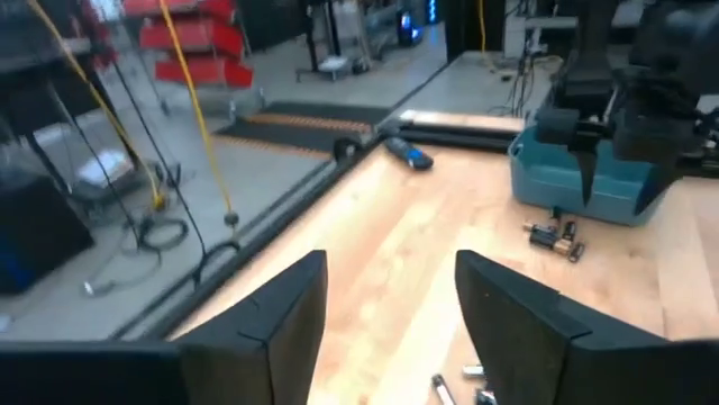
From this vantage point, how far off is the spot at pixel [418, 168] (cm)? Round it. 69
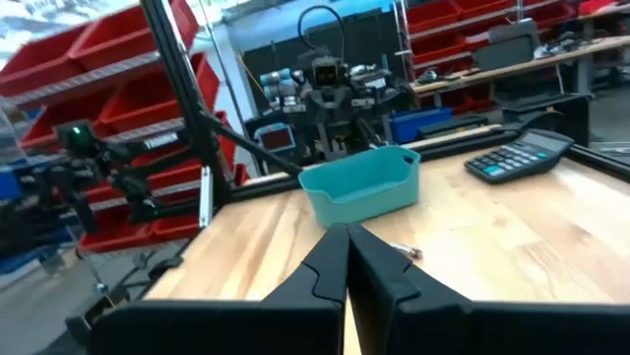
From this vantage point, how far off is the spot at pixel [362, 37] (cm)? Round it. 325
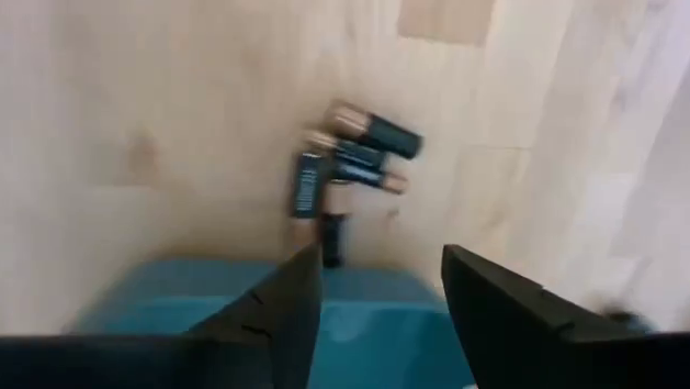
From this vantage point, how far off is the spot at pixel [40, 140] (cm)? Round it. 15
